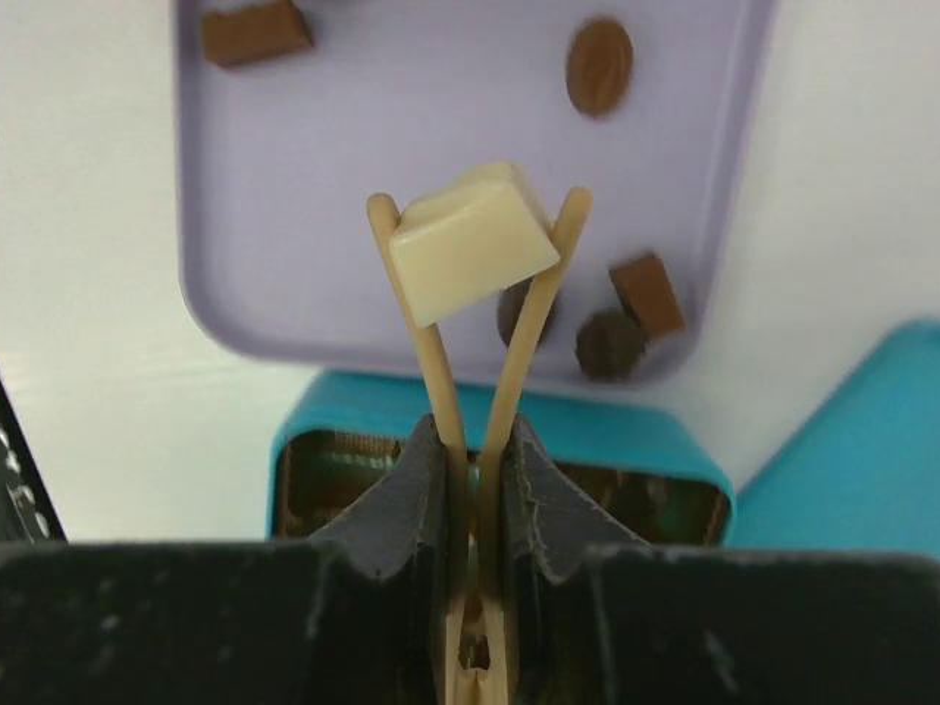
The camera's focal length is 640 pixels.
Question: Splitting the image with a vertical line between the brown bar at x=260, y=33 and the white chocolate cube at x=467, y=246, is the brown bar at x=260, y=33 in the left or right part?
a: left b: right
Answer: a

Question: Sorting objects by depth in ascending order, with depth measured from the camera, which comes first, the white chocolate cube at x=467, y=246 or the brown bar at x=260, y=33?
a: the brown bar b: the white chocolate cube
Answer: b

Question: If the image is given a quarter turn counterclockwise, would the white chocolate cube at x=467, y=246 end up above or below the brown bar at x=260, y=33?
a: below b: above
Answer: b

